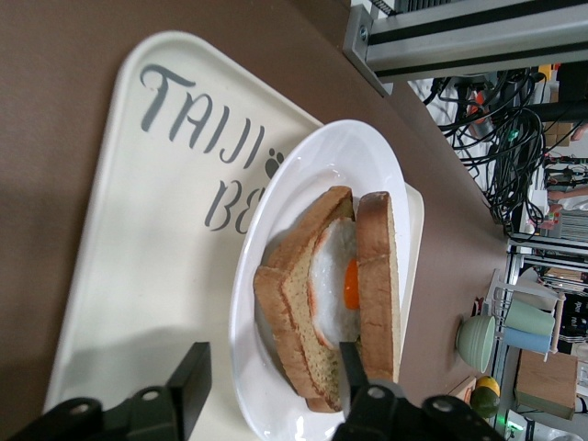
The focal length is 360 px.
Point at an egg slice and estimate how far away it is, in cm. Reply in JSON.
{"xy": [333, 307], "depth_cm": 23.0}
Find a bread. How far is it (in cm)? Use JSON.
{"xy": [310, 365], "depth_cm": 22.2}
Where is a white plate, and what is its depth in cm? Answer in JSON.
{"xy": [347, 153], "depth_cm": 26.1}
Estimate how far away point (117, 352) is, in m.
0.159
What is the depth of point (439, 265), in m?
0.569
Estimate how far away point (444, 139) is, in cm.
51.3
